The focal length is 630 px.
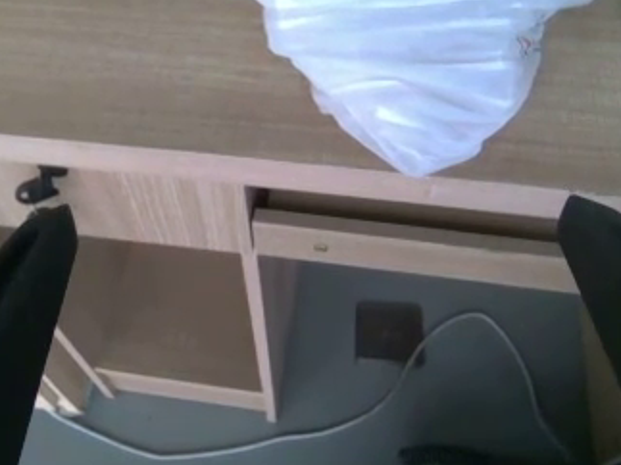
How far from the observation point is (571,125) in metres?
0.397

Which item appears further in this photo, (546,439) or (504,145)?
(546,439)

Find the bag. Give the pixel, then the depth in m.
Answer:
(429,18), 0.324 m

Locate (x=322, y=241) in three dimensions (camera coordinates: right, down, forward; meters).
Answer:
(0.007, 0.007, 0.467)

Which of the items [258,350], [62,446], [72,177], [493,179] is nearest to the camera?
[493,179]

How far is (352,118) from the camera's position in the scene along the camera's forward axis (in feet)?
1.193

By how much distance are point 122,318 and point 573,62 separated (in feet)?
2.264

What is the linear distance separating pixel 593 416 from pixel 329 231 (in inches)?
26.24

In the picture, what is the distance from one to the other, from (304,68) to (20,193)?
8.09 inches

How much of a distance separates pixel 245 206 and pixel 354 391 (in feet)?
1.956

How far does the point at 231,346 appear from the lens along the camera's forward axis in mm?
881

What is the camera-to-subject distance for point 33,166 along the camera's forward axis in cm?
41.3

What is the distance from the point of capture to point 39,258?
0.106 metres

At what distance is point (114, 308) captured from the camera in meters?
0.902

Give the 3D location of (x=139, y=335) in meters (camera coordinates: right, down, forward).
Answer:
(-0.248, 0.150, 0.883)

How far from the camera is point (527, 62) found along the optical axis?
1.180 ft

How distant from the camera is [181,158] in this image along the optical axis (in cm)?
37.4
